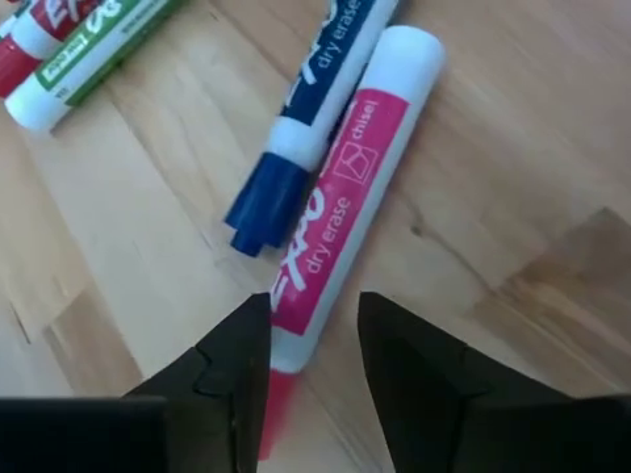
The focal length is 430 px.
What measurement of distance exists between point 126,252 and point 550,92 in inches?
5.37

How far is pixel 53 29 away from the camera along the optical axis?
0.16m

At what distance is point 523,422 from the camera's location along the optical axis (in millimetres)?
49

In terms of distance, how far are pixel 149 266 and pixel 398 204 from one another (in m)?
0.08

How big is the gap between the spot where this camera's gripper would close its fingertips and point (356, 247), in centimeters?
2.0

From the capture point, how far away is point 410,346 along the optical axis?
77 mm

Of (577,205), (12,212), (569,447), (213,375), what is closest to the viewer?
(569,447)

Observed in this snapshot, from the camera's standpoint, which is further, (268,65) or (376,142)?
(268,65)

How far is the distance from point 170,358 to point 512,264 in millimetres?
103

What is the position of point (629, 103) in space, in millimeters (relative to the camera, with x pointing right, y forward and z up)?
(74, 108, 32)

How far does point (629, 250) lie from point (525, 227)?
22 mm

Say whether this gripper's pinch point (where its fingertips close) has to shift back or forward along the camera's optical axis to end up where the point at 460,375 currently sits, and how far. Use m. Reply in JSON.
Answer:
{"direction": "back", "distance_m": 0.043}

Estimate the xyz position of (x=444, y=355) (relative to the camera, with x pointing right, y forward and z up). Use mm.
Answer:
(22, 73, -20)

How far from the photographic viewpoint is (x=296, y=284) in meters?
0.11

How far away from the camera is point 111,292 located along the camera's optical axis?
5.66 inches

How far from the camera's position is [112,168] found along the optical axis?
0.15 metres

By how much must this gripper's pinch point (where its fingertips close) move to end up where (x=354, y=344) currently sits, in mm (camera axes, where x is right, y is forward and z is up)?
(9, 7, -9)

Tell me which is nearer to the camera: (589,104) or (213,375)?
(213,375)

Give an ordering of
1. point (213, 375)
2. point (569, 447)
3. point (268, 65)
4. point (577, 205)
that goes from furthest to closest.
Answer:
point (268, 65), point (577, 205), point (213, 375), point (569, 447)

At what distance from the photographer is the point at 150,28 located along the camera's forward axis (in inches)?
6.18

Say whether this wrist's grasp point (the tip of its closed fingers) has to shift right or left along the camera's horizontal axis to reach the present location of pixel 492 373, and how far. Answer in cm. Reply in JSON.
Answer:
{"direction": "right", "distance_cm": 2.6}

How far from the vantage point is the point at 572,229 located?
0.349 feet

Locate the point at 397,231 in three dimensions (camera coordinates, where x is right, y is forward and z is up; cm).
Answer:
(2.2, 11.8, 0.1)

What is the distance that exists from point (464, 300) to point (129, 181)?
118 mm

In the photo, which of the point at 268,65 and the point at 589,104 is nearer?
the point at 589,104

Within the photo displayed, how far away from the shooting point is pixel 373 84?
11.0 cm

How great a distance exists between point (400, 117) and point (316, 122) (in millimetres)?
22
